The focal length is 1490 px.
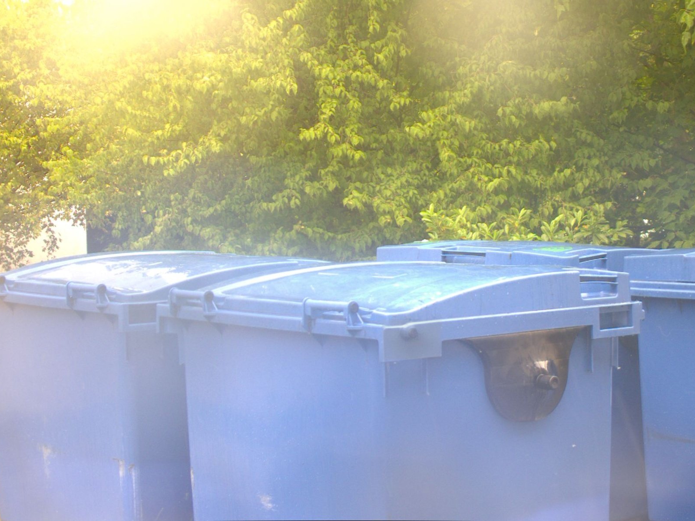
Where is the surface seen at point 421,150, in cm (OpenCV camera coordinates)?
(50, -74, 1006)

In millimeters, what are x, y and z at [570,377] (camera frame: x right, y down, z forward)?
(635, 329, 4231)

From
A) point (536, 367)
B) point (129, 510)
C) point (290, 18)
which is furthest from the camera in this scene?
point (290, 18)

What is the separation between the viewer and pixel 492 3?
410 inches

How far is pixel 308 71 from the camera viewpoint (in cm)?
1059

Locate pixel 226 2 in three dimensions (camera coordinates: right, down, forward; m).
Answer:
(-0.82, -1.74, 10.08)

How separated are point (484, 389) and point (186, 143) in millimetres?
7322

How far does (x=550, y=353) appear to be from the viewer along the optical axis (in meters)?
4.14

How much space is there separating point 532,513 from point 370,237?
6.14m

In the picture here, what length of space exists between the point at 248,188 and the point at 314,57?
4.80 feet

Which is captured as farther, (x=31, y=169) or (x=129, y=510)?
(x=31, y=169)

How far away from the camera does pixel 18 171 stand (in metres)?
15.6

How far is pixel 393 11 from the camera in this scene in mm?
9491

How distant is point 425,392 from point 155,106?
773 centimetres

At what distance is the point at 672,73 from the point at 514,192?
2.25 meters

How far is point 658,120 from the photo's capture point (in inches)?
415

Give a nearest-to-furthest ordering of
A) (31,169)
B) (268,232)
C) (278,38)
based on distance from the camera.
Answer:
(278,38) → (268,232) → (31,169)

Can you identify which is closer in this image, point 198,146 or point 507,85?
point 507,85

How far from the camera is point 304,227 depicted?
11.4 metres

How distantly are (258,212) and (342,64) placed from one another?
137cm

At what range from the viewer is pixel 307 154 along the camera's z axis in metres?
10.2

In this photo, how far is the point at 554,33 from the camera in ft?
33.8

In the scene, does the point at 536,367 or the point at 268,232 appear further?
the point at 268,232
